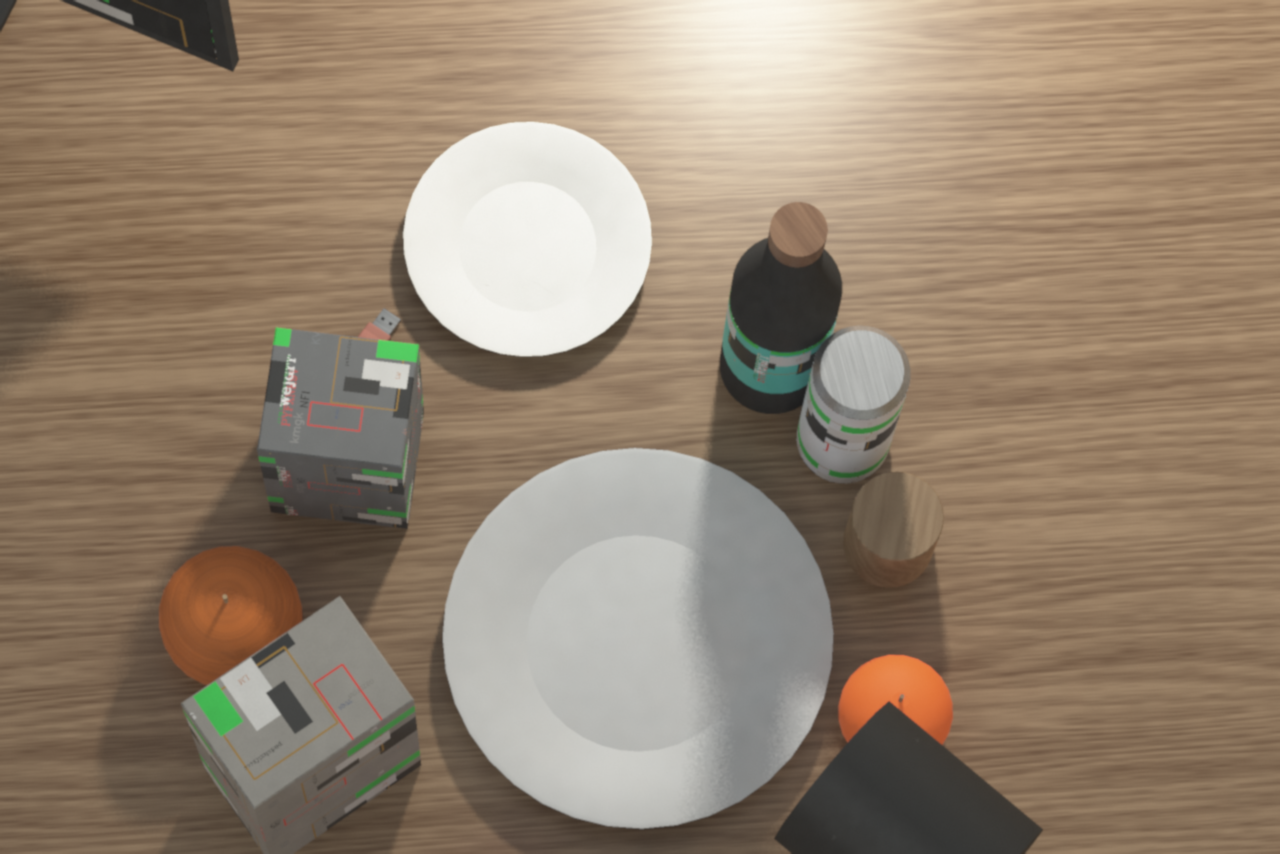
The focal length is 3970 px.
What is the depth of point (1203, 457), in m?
2.266
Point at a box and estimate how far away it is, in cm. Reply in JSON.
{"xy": [305, 730], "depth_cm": 203.6}
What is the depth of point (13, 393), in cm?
225.6
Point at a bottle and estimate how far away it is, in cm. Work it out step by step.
Pixel: (780, 312)
Endpoints: (729, 298), (836, 317)
Size in pixels = √((836 − 729)² + (317 − 298)²) = 109 px
Physical size ≈ 5.8 cm
Distance = focal length × physical size ÷ size in pixels = 3970 × 5.8 ÷ 109 = 211.2 cm
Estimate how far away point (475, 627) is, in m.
2.209
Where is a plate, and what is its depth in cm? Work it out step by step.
Pixel: (638, 638)
Endpoints: (449, 591), (826, 685)
Size in pixels = √((826 − 449)² + (685 − 591)²) = 389 px
Physical size ≈ 21.6 cm
Distance = focal length × physical size ÷ size in pixels = 3970 × 21.6 ÷ 389 = 220.4 cm
